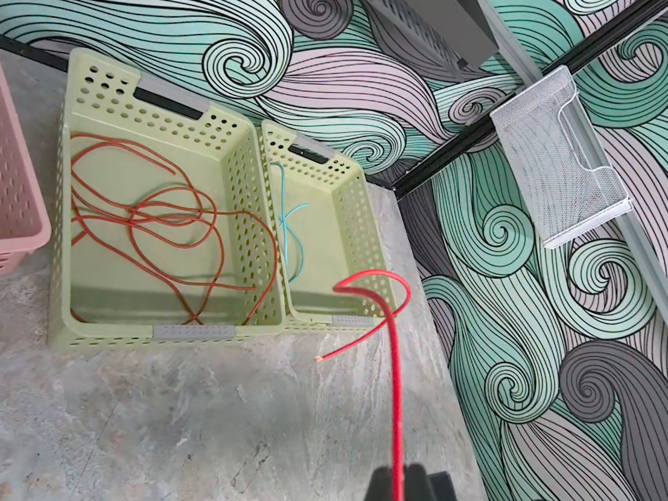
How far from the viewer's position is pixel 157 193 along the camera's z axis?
544mm

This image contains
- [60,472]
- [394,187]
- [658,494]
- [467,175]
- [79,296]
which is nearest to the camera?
[60,472]

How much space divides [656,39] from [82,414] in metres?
0.96

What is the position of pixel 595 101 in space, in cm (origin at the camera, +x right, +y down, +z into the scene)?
(50.1, -26.6, 70.8)

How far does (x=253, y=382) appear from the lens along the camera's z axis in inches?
20.71

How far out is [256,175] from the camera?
57.4cm

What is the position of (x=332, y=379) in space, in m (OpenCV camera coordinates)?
(0.002, 0.178, 0.607)

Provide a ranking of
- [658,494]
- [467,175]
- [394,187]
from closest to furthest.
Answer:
[658,494], [467,175], [394,187]

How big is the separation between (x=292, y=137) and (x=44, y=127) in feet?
0.98

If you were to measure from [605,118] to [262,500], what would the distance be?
796 millimetres

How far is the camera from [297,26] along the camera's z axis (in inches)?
23.97

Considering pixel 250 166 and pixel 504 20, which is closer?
pixel 250 166

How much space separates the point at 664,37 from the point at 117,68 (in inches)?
33.04

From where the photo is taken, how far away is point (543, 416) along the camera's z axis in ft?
2.39

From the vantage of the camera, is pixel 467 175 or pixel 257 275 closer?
pixel 257 275

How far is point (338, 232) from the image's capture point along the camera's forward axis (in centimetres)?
75.5

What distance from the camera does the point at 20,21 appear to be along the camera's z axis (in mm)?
532

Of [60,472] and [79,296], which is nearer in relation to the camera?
[60,472]

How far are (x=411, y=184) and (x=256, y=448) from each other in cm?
68.0

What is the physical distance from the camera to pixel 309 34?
624mm

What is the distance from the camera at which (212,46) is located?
61.0 centimetres

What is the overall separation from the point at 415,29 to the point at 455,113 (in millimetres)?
441

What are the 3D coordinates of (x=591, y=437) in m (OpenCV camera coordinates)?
(0.464, 0.315, 0.665)
